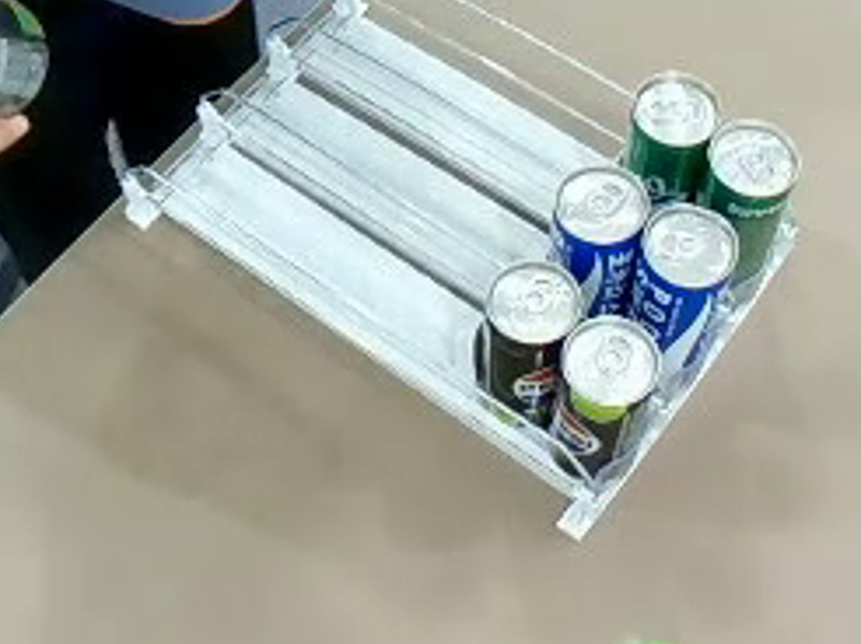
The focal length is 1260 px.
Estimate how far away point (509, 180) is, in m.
0.835
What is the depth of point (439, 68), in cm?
88.9
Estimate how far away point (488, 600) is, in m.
0.705
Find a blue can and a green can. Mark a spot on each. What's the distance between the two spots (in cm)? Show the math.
Blue can: pixel (600, 215), depth ≈ 65.7 cm
Green can: pixel (747, 155), depth ≈ 66.2 cm
Gap across the image ≈ 9.4 cm
Depth gap = 66.2 - 65.7 = 0.5 cm
Straight-line distance = sqrt(gap across the image^2 + depth gap^2) = sqrt(9.4^2 + 0.5^2) = 9.4 cm
